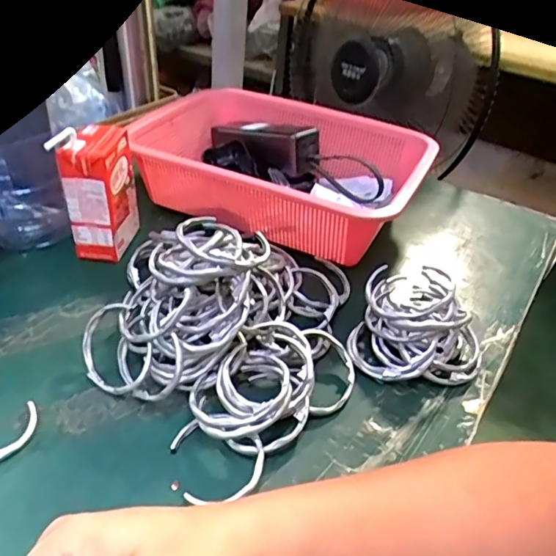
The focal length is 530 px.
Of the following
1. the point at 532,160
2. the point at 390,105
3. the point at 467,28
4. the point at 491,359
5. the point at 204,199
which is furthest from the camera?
the point at 532,160

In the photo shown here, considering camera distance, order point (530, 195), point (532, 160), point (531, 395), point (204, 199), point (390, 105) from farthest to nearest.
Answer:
1. point (530, 195)
2. point (532, 160)
3. point (531, 395)
4. point (390, 105)
5. point (204, 199)

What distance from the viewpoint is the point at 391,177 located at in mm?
595

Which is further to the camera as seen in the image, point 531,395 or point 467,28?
point 531,395

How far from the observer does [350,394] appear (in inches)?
15.12

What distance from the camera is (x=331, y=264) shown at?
19.38 inches

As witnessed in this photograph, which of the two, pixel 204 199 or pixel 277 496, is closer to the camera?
pixel 277 496

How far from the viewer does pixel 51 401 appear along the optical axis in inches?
14.39

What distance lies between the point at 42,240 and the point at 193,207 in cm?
15.1

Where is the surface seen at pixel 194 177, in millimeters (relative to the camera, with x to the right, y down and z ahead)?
(-81, -98, 514)

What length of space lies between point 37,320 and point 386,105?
21.51 inches

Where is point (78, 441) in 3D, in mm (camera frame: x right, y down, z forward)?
(-129, 106, 342)

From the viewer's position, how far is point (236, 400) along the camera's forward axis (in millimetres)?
358

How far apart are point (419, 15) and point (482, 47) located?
86mm

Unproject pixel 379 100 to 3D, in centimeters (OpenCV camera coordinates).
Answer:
(14.3, -25.1, 74.6)

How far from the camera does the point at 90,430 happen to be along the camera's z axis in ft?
1.144

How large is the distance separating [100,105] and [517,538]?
63.4 cm

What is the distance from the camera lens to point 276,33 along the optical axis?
1582 millimetres

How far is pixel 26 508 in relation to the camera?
1.002 feet

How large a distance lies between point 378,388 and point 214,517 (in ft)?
0.679

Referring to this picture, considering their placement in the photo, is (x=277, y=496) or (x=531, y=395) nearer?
(x=277, y=496)

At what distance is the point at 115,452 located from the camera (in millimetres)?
337

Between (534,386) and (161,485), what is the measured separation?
131.0 centimetres
